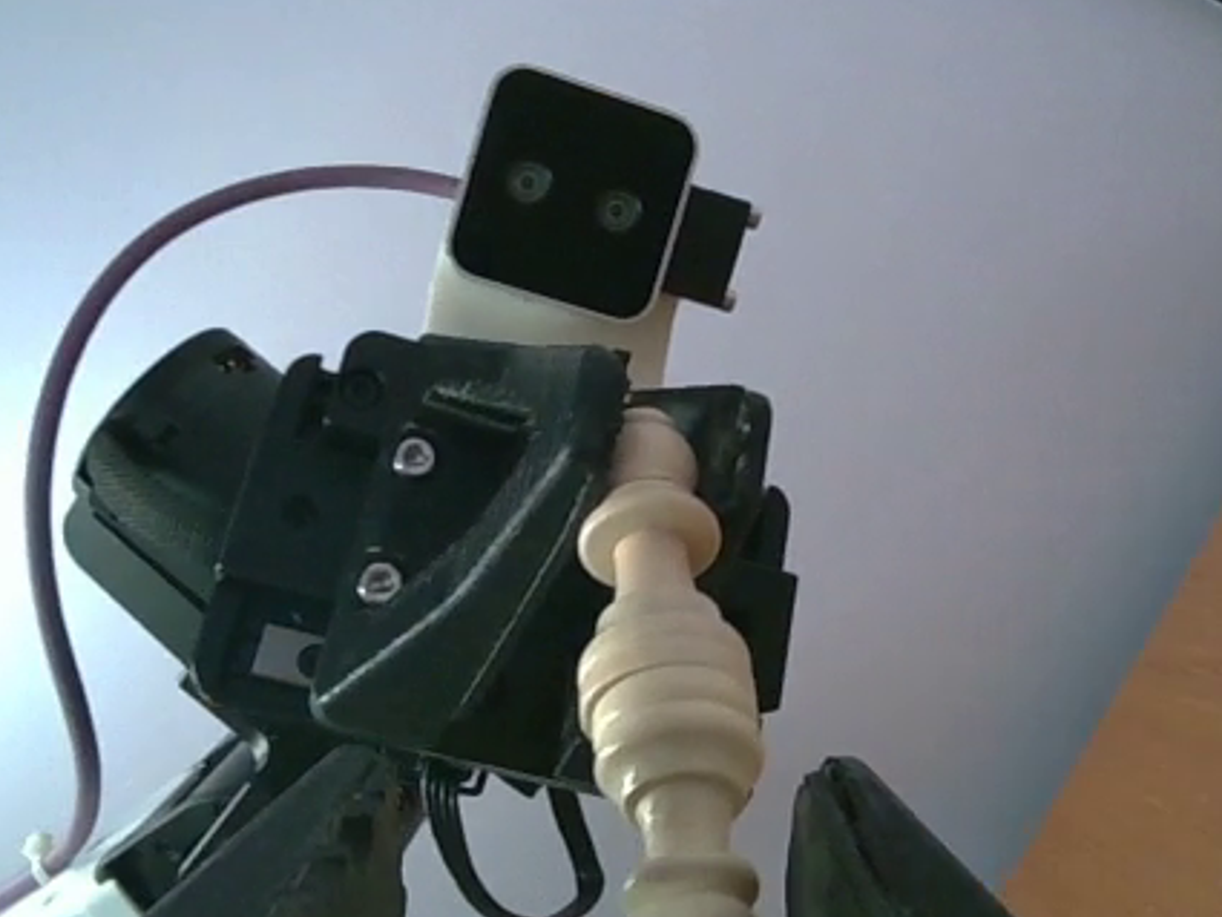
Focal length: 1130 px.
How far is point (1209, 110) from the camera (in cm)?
71.0
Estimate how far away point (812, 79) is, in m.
0.727
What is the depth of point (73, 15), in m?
0.760
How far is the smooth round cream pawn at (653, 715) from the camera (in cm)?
10.5
